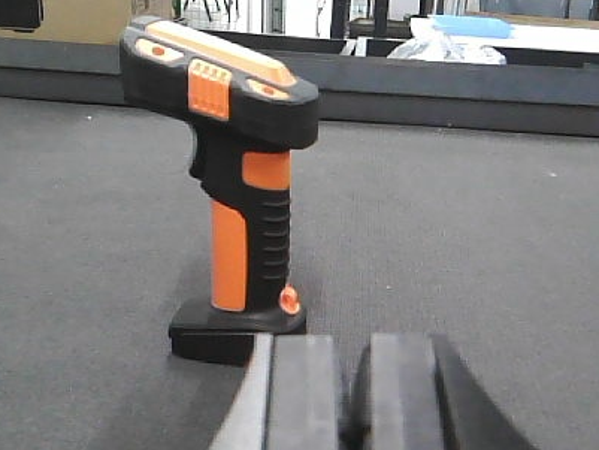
> quick check: point 539,278 or point 94,18 closer to cam?
Point 539,278
> Where along the depth axis is point 510,169, counting from the camera?
About 77 cm
> Tell me the distance between point 510,169 and point 172,266.
About 40 cm
> Estimate how far point 94,18 lies from point 539,278 in the physical scene.
About 69 cm
